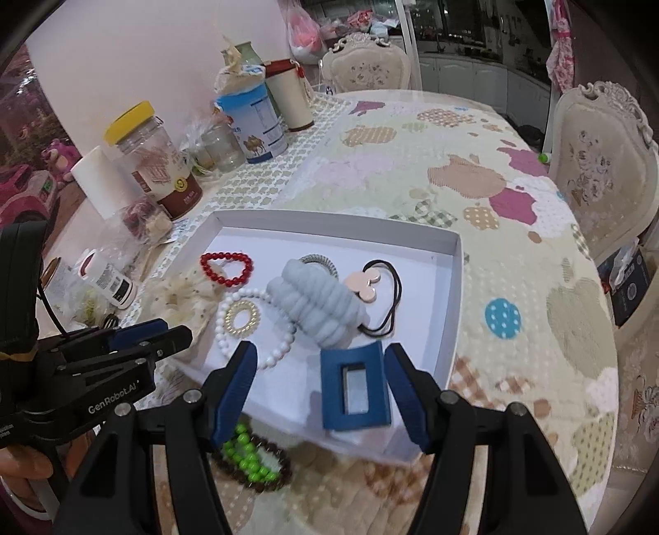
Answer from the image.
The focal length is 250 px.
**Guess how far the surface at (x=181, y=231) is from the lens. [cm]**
41.4

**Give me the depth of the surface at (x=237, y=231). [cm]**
35.5

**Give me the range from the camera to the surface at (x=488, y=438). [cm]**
6.1

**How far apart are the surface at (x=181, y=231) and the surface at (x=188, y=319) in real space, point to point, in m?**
0.246

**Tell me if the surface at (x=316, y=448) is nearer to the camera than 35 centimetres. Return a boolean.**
true

